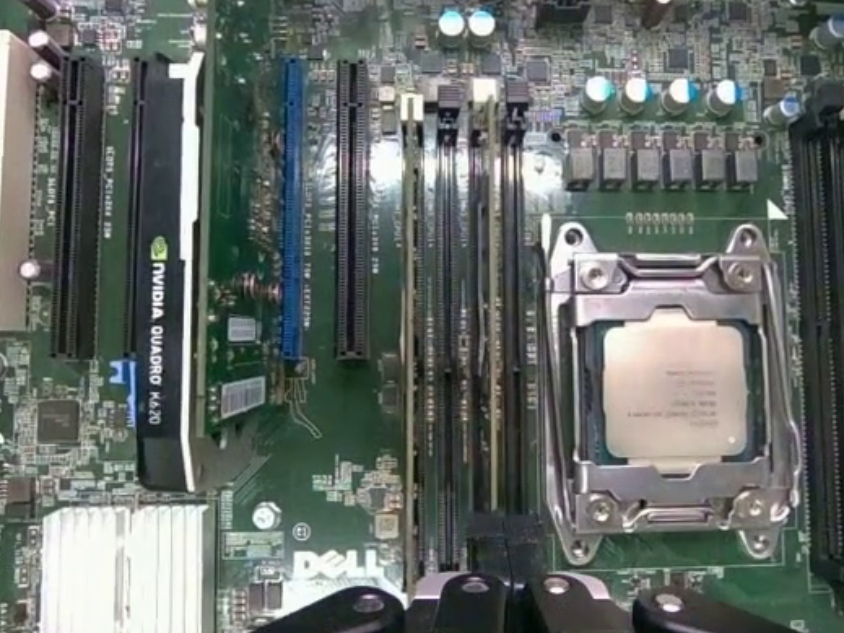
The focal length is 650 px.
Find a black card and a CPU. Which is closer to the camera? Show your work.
Black card: at (165, 270), depth ≈ 12.5 cm
CPU: at (669, 392), depth ≈ 19.0 cm
Depths: 12.5 < 19.0
Answer: black card
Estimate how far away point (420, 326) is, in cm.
19.4
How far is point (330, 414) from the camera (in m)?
0.192
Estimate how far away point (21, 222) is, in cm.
18.6
